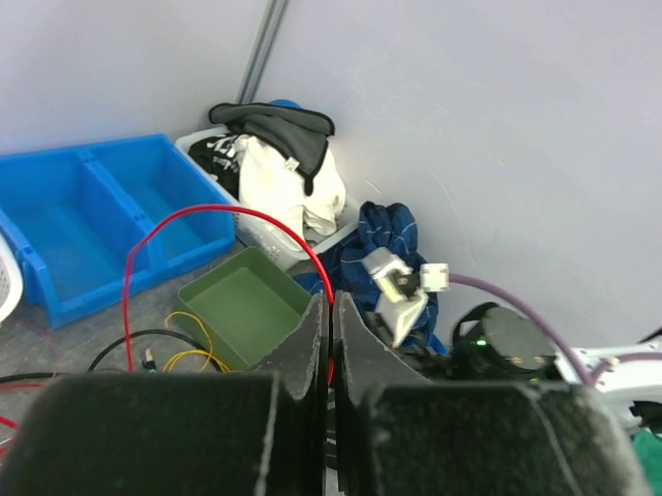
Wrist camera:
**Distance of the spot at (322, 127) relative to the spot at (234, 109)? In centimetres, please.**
19

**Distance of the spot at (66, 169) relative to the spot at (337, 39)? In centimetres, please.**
53

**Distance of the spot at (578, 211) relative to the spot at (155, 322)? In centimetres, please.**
71

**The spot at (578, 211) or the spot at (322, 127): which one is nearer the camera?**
spot at (578, 211)

